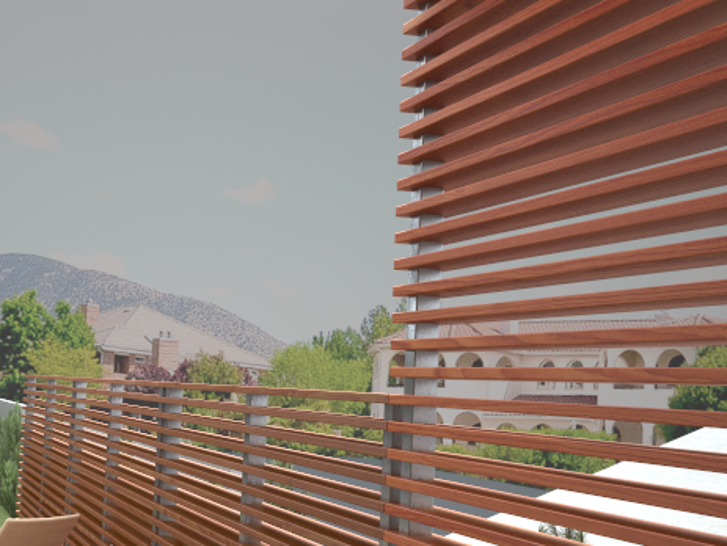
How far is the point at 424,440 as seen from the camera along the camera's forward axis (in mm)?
4364

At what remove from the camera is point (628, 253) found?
124 inches

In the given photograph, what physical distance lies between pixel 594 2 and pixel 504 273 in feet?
2.40

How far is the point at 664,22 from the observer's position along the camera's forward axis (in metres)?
3.07

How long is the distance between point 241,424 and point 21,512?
8.97 metres

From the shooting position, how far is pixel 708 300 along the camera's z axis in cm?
295

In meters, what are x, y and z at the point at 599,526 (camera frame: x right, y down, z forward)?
(0.52, 0.56, 3.19)

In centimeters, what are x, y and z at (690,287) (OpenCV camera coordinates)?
(65, 3, 292)

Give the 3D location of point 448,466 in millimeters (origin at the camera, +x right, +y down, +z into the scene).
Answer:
(234, 547, 3987)

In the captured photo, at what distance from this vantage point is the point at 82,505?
1026cm

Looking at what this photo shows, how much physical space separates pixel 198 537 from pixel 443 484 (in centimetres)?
307

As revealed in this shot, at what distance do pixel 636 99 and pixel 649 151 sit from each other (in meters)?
0.12

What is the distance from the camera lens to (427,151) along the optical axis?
4289mm

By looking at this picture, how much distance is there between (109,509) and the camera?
916cm

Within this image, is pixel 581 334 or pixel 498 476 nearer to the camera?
pixel 581 334

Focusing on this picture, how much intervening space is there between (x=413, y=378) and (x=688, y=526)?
10.4 m

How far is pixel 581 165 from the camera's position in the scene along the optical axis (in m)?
3.40

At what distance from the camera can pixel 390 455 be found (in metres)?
4.41

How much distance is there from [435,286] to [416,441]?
0.52m
